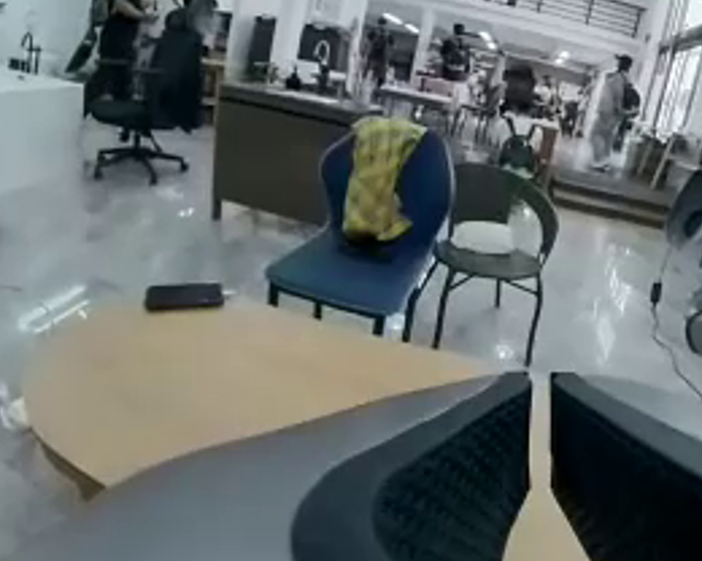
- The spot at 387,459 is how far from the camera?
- I'd say 7.8 centimeters.
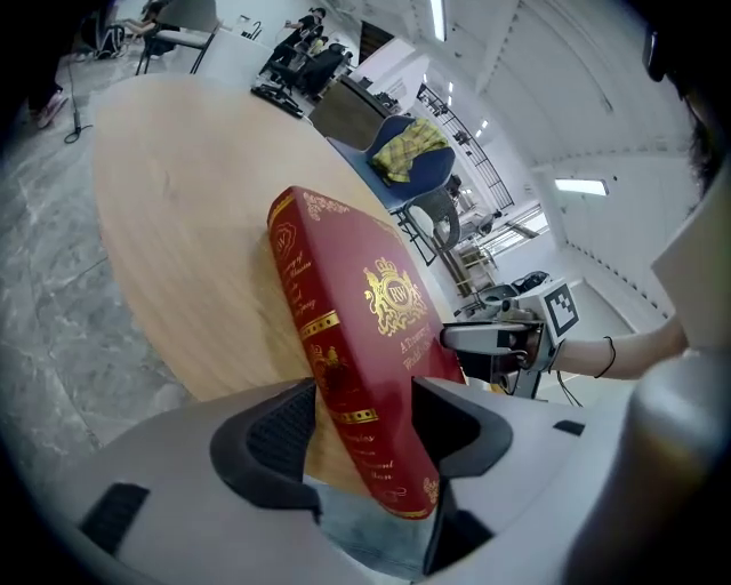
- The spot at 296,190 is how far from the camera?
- I'd say 11.6 centimeters.
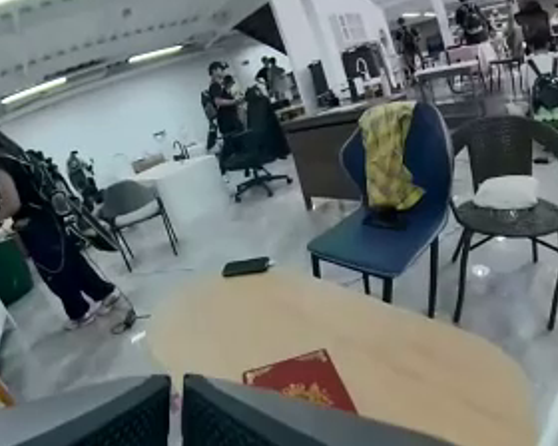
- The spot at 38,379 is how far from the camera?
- I'd say 118.9 centimeters.
